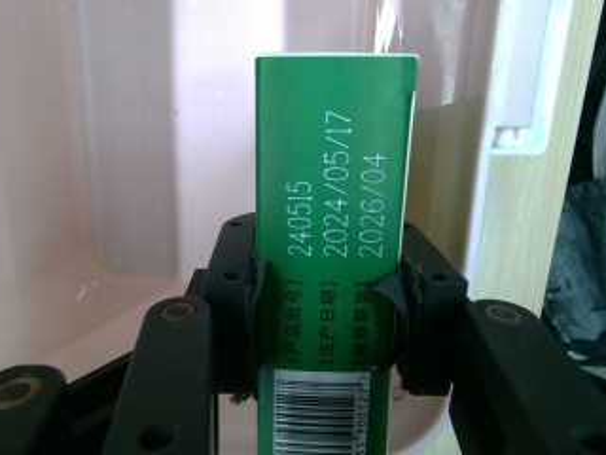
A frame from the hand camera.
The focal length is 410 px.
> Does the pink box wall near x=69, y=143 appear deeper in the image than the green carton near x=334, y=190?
Yes
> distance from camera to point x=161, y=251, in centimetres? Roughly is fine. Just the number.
22
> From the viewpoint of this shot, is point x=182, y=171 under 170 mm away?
No
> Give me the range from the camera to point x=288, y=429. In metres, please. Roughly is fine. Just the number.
0.09
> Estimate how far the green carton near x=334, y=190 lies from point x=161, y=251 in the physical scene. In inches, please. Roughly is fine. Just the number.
7
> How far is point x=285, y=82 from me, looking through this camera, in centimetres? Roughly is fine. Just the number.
8
